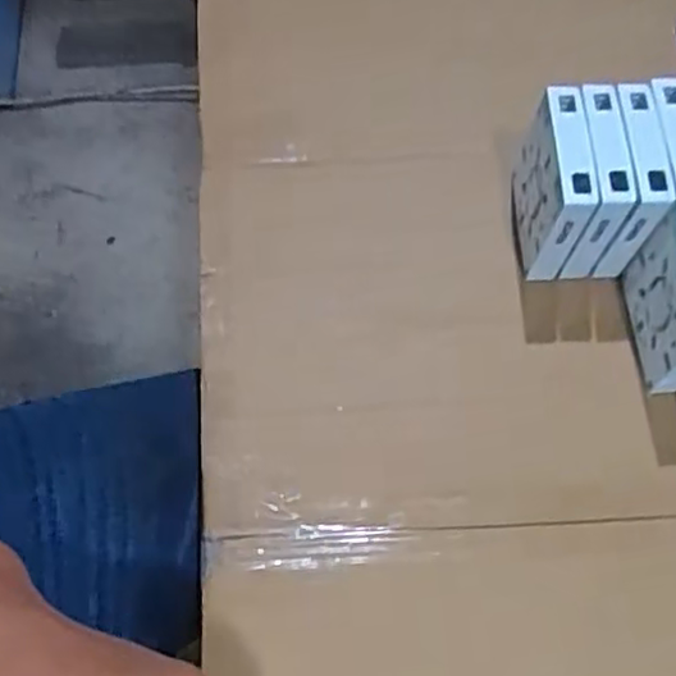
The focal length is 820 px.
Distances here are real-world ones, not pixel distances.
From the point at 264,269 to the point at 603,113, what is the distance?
0.767ft

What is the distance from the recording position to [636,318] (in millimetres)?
543

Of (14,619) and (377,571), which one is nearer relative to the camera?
(14,619)

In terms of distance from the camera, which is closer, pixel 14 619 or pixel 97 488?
pixel 14 619

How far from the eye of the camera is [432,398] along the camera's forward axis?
1.731ft

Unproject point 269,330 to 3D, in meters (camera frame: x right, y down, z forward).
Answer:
(-0.046, -0.004, 0.542)

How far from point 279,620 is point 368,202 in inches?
12.08

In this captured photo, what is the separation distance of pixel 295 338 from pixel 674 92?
0.28 meters

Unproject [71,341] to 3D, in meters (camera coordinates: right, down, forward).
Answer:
(-0.447, 0.006, 1.346)

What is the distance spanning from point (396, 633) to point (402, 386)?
15.5 centimetres

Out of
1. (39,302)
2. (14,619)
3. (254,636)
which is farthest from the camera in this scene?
(39,302)

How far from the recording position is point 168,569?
0.46 m

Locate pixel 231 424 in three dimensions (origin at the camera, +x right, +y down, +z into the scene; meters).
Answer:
(-0.066, 0.053, 0.496)

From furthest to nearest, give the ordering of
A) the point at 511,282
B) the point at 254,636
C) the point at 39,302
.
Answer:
the point at 39,302
the point at 511,282
the point at 254,636

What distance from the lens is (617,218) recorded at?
1.647 feet

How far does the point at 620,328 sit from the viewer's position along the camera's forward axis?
1.828 ft

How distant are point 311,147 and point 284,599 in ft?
1.07

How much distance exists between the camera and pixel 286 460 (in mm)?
491

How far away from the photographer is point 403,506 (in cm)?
48.3

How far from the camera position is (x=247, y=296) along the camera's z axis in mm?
554

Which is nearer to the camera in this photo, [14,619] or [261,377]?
[14,619]

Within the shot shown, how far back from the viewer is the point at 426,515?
48.2 cm

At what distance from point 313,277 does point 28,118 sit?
3.817 feet
